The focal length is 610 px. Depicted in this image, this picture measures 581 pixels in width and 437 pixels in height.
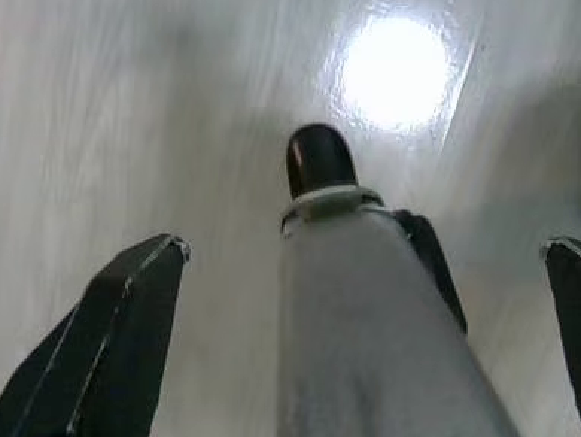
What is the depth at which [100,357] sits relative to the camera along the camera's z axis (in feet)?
0.26

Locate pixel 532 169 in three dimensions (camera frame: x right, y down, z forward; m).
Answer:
(0.251, -0.051, 0.613)

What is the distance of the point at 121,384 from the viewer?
0.272ft

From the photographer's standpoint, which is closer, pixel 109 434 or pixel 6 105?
pixel 109 434

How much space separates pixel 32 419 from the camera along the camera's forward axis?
71 mm

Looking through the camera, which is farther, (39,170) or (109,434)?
(39,170)

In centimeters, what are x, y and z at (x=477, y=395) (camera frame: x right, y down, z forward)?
(4.4, 4.2, 14.3)

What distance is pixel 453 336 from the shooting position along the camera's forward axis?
0.17m

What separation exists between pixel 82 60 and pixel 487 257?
0.46 metres

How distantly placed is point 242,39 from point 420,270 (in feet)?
1.45

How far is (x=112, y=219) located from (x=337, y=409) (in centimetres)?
54.5

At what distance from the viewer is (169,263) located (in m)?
0.10

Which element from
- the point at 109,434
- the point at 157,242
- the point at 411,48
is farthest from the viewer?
the point at 411,48

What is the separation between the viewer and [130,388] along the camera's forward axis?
86 mm

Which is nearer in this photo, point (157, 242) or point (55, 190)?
point (157, 242)

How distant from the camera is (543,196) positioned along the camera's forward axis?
619 millimetres

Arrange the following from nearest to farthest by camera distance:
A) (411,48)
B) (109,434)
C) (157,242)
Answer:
1. (109,434)
2. (157,242)
3. (411,48)

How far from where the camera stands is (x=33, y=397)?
0.242 ft

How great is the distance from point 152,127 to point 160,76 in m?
0.05

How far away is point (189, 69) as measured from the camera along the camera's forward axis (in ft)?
1.99

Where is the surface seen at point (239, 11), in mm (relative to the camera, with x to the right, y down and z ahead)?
(-51, -205, 591)

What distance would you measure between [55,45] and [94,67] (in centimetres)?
4.4
